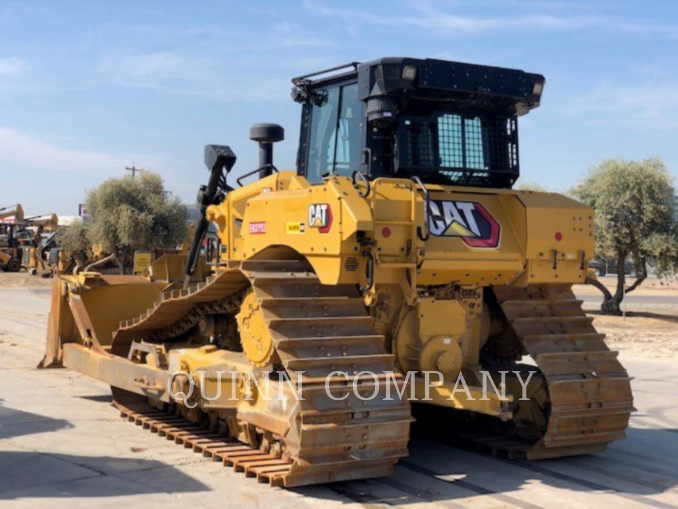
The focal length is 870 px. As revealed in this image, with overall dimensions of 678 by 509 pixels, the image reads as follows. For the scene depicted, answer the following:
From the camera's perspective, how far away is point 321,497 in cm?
659

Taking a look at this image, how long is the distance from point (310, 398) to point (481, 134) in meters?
3.49

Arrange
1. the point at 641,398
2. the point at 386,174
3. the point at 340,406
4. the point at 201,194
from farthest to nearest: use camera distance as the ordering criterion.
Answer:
the point at 641,398, the point at 201,194, the point at 386,174, the point at 340,406

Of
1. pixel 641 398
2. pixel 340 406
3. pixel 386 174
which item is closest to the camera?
pixel 340 406

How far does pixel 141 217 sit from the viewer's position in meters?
34.9

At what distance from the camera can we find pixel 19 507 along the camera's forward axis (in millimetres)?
6109

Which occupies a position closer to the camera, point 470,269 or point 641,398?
point 470,269

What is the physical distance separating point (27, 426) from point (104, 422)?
815 millimetres

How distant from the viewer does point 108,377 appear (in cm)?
969

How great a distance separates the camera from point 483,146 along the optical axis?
27.9ft

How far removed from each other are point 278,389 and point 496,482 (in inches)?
77.9

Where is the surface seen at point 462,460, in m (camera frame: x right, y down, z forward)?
(1.13, 1.88, 7.98)

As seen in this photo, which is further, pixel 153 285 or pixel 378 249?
pixel 153 285

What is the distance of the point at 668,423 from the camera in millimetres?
9906

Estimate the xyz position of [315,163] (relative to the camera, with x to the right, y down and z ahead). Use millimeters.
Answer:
(-232, -905, 8656)

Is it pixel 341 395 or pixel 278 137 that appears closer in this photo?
pixel 341 395

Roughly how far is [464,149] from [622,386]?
263 centimetres

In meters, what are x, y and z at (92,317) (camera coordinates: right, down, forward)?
(-3.02, 0.77, 10.65)

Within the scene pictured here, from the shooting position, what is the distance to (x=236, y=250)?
9.04 meters

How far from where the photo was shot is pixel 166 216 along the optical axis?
35469mm

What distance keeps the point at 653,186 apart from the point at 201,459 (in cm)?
2076

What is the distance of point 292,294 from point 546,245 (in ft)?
7.91

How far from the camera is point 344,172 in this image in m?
8.22
